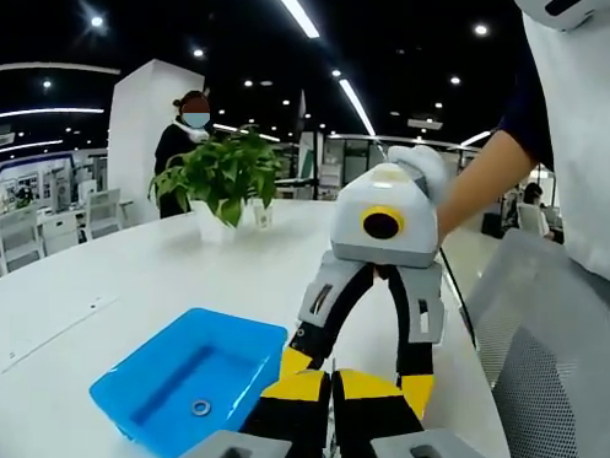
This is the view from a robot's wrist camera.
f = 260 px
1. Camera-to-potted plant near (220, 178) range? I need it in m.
0.651
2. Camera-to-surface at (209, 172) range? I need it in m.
0.649
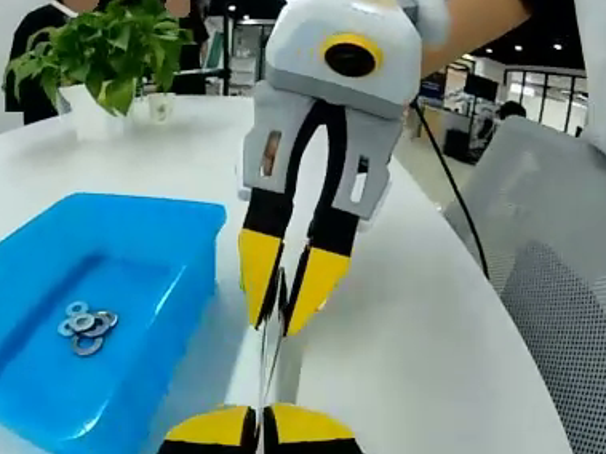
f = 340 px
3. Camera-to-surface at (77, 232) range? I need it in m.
0.203
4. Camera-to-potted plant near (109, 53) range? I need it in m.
0.486
